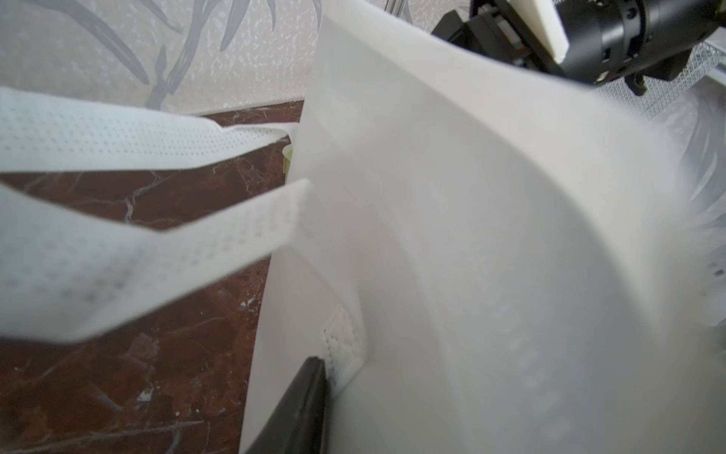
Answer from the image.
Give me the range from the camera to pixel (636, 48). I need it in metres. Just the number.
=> 0.154
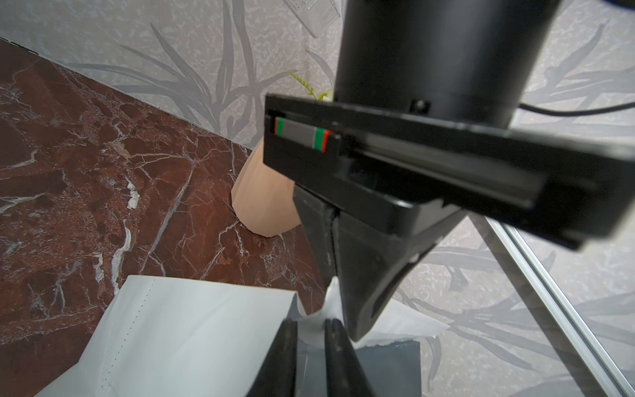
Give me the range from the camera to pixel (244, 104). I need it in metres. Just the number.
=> 0.596
